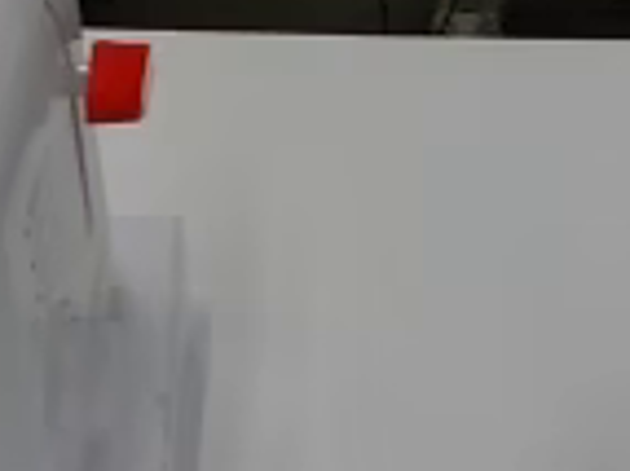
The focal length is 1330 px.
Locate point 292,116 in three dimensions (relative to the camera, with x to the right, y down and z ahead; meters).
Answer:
(-0.012, -0.065, 0.731)

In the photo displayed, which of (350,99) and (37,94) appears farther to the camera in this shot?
(350,99)

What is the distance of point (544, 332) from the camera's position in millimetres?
626

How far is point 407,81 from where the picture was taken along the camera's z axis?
75.5cm

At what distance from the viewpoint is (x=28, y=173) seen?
398 mm

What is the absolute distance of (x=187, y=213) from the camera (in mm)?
678

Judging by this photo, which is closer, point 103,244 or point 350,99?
point 103,244

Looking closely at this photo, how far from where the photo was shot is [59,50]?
16.93 inches

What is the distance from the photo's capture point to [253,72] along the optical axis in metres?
0.758

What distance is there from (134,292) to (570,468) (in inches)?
7.90

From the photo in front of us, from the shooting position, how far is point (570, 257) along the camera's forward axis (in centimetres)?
66.1

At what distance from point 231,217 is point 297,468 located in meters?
0.157

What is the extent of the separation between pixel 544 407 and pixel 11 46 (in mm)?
306

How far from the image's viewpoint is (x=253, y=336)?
62.1 cm

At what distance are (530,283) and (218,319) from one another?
0.499 ft

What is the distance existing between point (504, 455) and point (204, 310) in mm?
156

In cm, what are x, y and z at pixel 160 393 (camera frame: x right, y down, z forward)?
(-6.1, 6.3, 53.0)

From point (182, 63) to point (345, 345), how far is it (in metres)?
0.225

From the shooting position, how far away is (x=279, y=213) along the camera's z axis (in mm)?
679

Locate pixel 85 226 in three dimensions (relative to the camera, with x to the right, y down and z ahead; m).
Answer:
(-0.083, -0.003, 0.482)
